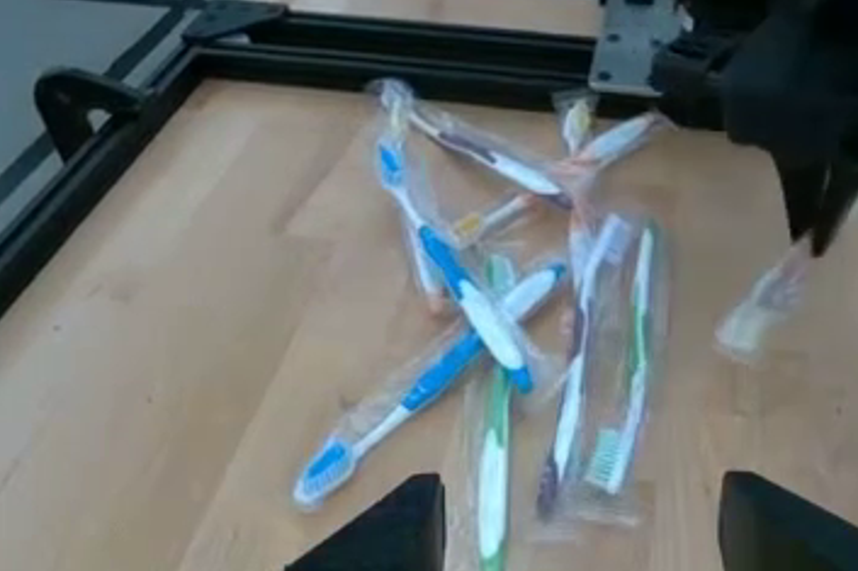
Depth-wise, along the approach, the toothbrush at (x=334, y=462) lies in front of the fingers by 8.3 in.
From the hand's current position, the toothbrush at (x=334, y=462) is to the left.
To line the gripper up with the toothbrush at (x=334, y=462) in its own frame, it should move 3.4 in to the left and 4.1 in down.
